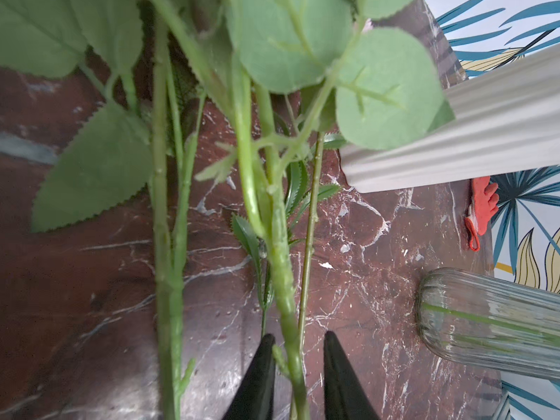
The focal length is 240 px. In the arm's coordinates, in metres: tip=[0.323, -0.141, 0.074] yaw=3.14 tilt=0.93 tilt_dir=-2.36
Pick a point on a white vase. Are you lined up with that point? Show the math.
White vase: pixel (548, 111)
Spot straight below the gripper: (229, 311)
Offset right in the image ≈ 0.095 m
Offset up in the image ≈ 0.096 m
Image right, in the arm's axes = (cos(yaw), sin(yaw)) = (cos(3.14), sin(3.14)) = (-1.000, 0.002)
Image up, in the arm's axes = (-sin(yaw), cos(yaw)) = (-0.002, -1.000)
Move = offset right × image right + offset up × image up = 0.095 × (-1.000, 0.002) + 0.096 × (-0.002, -1.000) = (-0.095, -0.096) m
New position = tip + move = (0.323, -0.141) + (-0.095, -0.096) = (0.228, -0.237) m
Length of the move = √((-0.095)² + (-0.096)²) = 0.135 m
Lined up (within 0.02 m)? 0.135 ≥ 0.02, so no
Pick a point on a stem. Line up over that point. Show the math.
Stem: pixel (161, 231)
Spot straight below the gripper: (229, 311)
Offset right in the image ≈ -0.040 m
Offset up in the image ≈ 0.042 m
Image right, in the arm's axes = (cos(yaw), sin(yaw)) = (cos(3.14), sin(3.14)) = (-1.000, 0.002)
Image up, in the arm's axes = (-sin(yaw), cos(yaw)) = (-0.002, -1.000)
Move = offset right × image right + offset up × image up = -0.040 × (-1.000, 0.002) + 0.042 × (-0.002, -1.000) = (0.040, -0.042) m
New position = tip + move = (0.323, -0.141) + (0.040, -0.042) = (0.363, -0.183) m
Length of the move = √(0.040² + (-0.042)²) = 0.058 m
Lined up before the move (within 0.02 m)? 0.058 ≥ 0.02, so no
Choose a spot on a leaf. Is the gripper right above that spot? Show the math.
Leaf: pixel (100, 174)
Spot straight below the gripper: (229, 311)
Offset right in the image ≈ -0.063 m
Offset up in the image ≈ 0.064 m
Image right, in the arm's axes = (cos(yaw), sin(yaw)) = (cos(3.14), sin(3.14)) = (-1.000, 0.002)
Image up, in the arm's axes = (-sin(yaw), cos(yaw)) = (-0.002, -1.000)
Move = offset right × image right + offset up × image up = -0.063 × (-1.000, 0.002) + 0.064 × (-0.002, -1.000) = (0.063, -0.064) m
New position = tip + move = (0.323, -0.141) + (0.063, -0.064) = (0.386, -0.205) m
Length of the move = √(0.063² + (-0.064)²) = 0.090 m
Lined up (within 0.02 m)? 0.090 ≥ 0.02, so no
